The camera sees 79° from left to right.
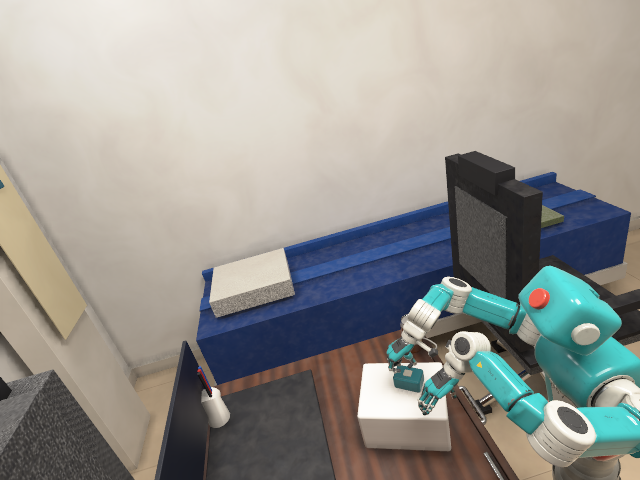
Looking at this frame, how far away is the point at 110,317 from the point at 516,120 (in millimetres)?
2805

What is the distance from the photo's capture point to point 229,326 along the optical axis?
76.33 inches

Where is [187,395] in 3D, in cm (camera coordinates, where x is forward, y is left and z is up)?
(105.9, 36.0, -42.2)

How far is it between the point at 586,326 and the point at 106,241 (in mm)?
2310

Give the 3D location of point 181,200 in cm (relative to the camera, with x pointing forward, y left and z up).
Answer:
(222.9, 79.1, 22.6)

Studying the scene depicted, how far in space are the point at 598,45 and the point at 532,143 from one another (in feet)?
2.053

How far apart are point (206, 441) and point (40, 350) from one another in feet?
3.354

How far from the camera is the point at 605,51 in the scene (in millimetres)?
2304

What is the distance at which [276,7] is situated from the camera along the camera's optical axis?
6.267 ft

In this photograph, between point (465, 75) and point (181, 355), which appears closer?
point (181, 355)

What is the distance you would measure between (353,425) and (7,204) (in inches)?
61.98

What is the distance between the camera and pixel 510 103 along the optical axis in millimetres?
2335

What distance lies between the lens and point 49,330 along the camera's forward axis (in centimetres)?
167.3

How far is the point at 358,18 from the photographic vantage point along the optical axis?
1.995 meters

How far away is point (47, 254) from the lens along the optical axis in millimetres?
1727

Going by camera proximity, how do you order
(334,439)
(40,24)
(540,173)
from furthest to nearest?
(540,173), (40,24), (334,439)

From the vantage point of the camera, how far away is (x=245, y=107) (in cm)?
207.9

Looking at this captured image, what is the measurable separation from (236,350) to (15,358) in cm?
94.9

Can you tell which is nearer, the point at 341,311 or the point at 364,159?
the point at 341,311

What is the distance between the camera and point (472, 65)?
2.199 m

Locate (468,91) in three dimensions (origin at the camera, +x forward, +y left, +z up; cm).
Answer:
(225.9, -85.9, 85.9)

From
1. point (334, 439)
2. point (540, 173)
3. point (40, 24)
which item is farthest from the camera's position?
point (540, 173)
